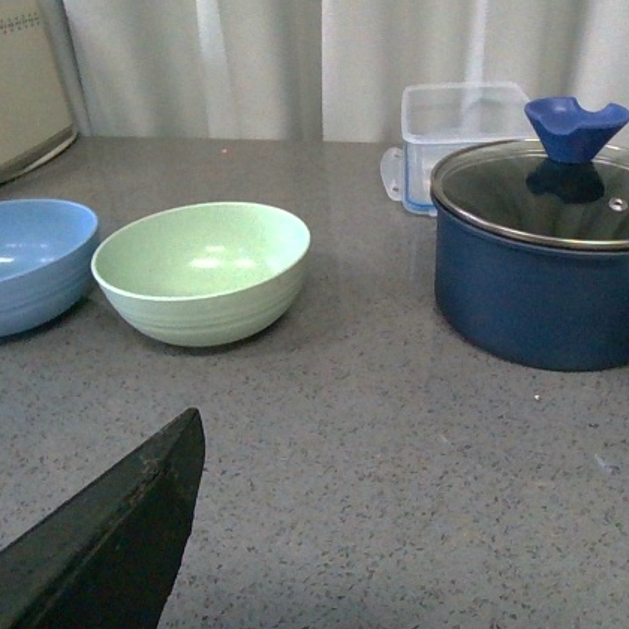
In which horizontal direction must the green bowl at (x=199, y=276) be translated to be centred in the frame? right
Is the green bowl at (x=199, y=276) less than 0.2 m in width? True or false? True.
